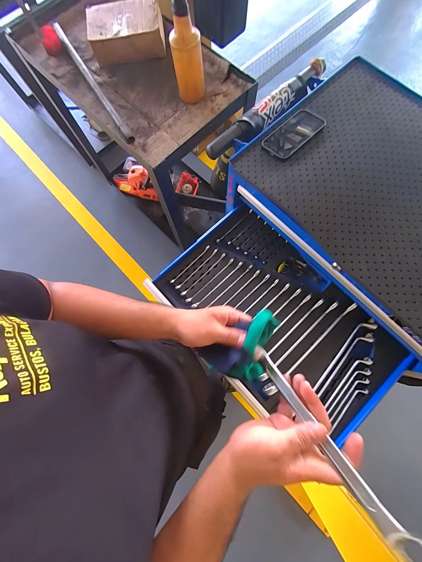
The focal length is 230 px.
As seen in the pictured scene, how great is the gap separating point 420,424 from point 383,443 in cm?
24.3

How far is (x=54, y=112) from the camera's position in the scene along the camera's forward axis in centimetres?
118.9

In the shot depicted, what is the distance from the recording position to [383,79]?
22.61 inches

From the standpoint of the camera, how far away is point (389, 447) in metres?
1.396

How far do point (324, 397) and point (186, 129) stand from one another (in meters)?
0.875

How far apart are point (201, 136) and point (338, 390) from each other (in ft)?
2.711

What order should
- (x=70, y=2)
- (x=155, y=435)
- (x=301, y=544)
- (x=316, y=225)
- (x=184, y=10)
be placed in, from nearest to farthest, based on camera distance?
(x=155, y=435), (x=316, y=225), (x=184, y=10), (x=70, y=2), (x=301, y=544)

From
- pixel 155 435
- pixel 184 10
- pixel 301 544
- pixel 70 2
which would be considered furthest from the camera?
pixel 301 544

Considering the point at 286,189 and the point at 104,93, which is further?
the point at 104,93

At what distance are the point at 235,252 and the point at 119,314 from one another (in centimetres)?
38.2

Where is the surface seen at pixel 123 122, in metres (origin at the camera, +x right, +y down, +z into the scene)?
(-0.294, -0.529, 0.763)

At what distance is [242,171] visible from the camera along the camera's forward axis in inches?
20.23

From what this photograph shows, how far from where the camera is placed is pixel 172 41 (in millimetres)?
638

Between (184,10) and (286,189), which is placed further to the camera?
(184,10)

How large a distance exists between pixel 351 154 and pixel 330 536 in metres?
1.642

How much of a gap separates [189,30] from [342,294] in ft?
2.643

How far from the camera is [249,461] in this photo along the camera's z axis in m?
0.249

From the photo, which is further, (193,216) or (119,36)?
(193,216)

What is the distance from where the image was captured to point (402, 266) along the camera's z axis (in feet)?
1.512

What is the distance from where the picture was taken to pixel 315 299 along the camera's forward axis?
23.32 inches

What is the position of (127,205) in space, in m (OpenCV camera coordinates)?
(-0.599, -0.541, 1.643)

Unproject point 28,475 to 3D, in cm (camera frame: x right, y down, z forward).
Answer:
(-12.7, 13.5, 15.9)

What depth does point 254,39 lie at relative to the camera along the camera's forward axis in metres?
1.929
